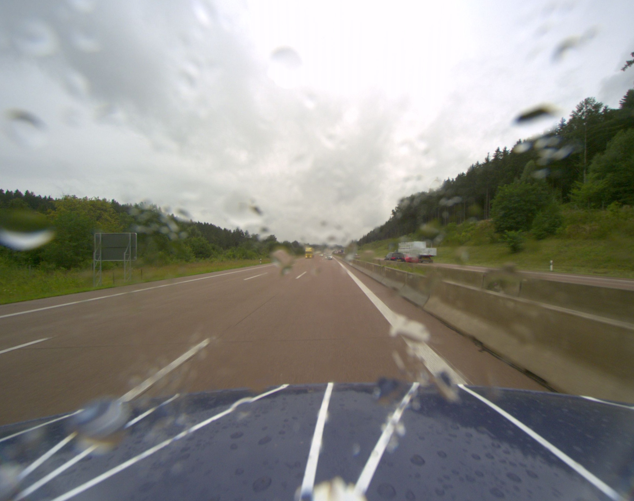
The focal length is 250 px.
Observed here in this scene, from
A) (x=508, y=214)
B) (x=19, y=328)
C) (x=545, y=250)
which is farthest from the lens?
(x=508, y=214)

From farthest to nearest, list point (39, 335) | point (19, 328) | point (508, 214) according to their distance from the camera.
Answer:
point (508, 214)
point (19, 328)
point (39, 335)

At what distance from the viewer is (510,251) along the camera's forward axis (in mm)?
38163

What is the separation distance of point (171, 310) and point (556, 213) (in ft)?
159

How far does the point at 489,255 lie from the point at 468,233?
77.5 feet

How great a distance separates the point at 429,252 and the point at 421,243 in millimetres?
4048

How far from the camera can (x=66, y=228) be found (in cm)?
3494

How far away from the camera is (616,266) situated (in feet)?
68.7

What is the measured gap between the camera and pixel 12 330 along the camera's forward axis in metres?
6.93

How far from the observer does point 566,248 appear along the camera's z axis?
29318mm

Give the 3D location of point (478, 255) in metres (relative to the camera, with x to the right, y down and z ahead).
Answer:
(29.69, 0.94, 44.46)

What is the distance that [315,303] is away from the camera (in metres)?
8.57

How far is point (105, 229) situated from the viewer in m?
42.8

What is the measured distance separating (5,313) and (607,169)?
6606 centimetres

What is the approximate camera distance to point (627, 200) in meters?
34.8

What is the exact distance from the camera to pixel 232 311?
787 cm

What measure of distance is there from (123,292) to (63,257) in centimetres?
2886

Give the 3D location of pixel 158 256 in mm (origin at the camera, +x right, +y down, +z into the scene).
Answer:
(-23981, 1047, 40303)

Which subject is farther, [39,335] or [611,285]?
[611,285]

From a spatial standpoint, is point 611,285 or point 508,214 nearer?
point 611,285

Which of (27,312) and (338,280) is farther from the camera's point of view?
(338,280)

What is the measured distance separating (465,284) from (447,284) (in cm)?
114

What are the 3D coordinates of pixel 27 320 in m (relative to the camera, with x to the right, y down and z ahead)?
(-8.71, 2.12, 8.17)
